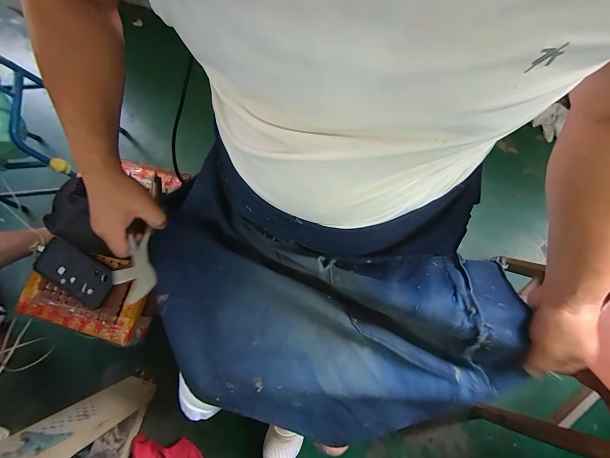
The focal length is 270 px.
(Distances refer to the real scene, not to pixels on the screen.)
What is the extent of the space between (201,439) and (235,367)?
758 mm

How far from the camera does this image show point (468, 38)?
6.12 inches

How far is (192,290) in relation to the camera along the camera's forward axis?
0.39 metres

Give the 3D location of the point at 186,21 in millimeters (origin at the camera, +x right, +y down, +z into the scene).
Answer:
(-95, -167, 214)

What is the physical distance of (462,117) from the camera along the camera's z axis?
187mm

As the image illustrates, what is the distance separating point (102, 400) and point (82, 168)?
0.73 metres

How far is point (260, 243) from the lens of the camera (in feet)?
1.28

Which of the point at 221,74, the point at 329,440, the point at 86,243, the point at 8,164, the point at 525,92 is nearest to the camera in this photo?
the point at 525,92

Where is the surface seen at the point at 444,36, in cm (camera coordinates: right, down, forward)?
(8.3, -11.4, 15.8)

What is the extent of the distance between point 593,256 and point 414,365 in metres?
0.25

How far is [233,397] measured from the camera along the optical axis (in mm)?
394

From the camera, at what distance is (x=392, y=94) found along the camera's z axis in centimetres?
19.0

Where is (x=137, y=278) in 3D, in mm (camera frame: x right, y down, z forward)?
(-218, 64, 348)

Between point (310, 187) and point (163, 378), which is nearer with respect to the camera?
point (310, 187)

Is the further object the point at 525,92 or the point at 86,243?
the point at 86,243

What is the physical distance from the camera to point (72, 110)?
316mm

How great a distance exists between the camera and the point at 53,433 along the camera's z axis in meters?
0.57

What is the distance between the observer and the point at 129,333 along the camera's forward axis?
1.707 ft

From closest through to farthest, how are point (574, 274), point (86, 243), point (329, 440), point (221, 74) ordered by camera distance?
point (221, 74)
point (574, 274)
point (329, 440)
point (86, 243)

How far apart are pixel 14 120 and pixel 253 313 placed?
37.07 inches

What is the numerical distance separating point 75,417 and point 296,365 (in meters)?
0.65

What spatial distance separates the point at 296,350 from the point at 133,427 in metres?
0.81

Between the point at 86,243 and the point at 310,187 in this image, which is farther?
the point at 86,243
